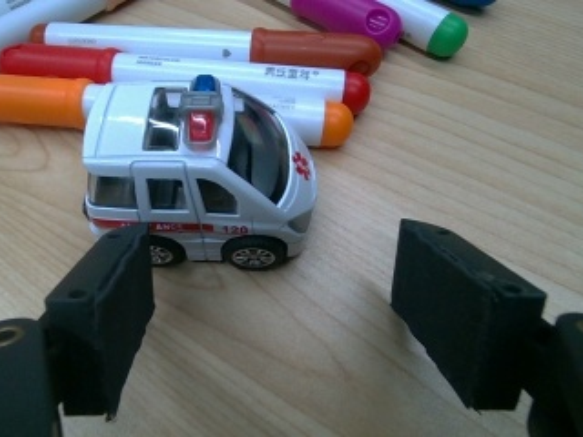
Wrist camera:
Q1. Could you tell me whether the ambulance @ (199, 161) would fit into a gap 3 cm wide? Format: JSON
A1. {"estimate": false}

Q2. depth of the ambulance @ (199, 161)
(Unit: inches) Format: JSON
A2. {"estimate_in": 3.6}

